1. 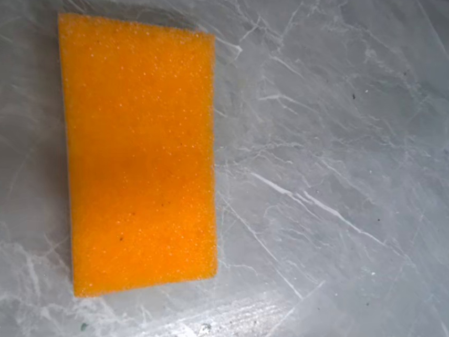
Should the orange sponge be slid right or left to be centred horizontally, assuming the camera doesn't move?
right
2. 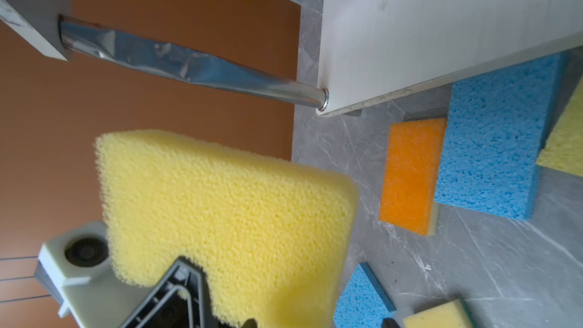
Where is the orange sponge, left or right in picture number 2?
right
